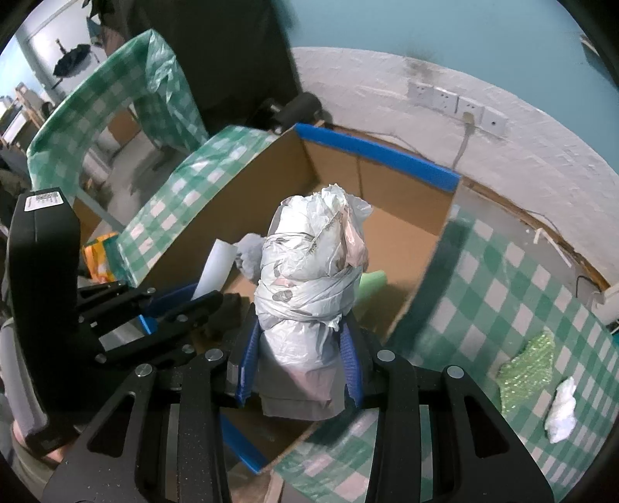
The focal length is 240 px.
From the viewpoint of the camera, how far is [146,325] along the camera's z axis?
18.8cm

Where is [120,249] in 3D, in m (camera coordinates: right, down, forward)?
(-0.389, -0.002, 0.415)

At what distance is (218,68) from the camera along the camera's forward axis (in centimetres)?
57.8

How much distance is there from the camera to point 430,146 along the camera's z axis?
0.71m

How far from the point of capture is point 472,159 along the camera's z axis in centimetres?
61.2

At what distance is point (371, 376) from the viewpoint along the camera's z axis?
0.07 meters

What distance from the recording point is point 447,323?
215 mm

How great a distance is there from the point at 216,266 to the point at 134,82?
53.2 centimetres

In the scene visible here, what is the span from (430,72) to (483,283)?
25.41 inches

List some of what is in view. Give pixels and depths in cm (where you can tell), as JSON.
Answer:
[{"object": "white crumpled wad", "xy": [560, 407]}, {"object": "green checked tablecloth", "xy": [502, 293], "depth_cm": 21.4}]

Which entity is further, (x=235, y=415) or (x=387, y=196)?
(x=387, y=196)

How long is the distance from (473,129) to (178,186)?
0.85 m

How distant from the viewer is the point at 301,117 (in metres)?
0.83

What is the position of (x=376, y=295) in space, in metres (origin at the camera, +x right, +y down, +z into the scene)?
(0.088, 0.051, 0.262)

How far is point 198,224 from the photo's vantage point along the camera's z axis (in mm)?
255

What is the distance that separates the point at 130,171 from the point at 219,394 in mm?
1980

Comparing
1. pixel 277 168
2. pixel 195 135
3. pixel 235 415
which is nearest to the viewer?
pixel 235 415

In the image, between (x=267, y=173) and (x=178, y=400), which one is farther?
(x=267, y=173)
